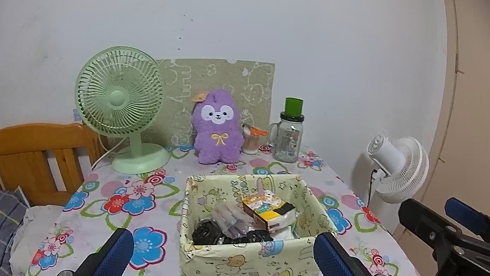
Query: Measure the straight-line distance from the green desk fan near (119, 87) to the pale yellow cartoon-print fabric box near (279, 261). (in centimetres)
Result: 42.8 centimetres
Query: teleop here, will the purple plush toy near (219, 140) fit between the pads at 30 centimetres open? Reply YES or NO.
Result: YES
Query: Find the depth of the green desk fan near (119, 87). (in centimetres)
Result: 39.3 centimetres
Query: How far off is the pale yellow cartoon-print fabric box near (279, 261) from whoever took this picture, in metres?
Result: 0.240 metres
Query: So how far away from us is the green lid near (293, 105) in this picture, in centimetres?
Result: 55.7 centimetres
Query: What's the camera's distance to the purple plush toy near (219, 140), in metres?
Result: 0.579 metres
